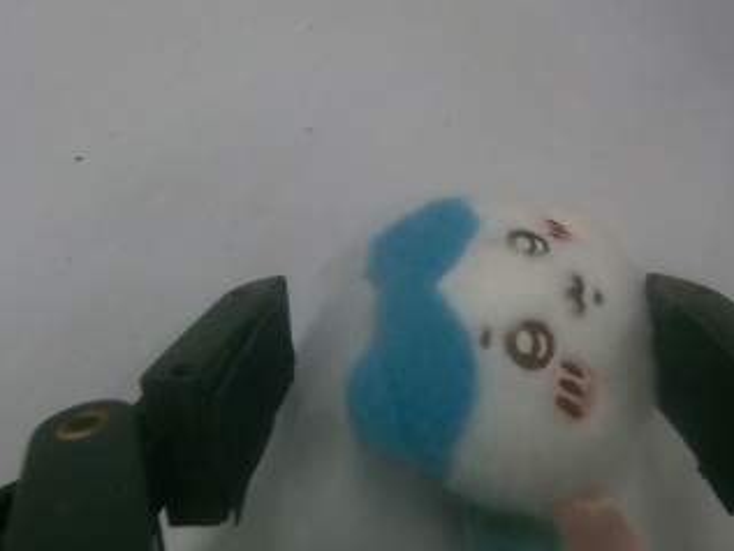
the point at [5, 348] further than 50 mm from cam
Write 1 for yes and 0 for no.
1
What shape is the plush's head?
Rounded, like a ball
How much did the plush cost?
The photo can't tell me what the plush cost.
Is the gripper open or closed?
Open
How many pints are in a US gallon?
Eight pints
How far away from the viewer does the toy at [496, 355] sit?
Depth: 82 mm.
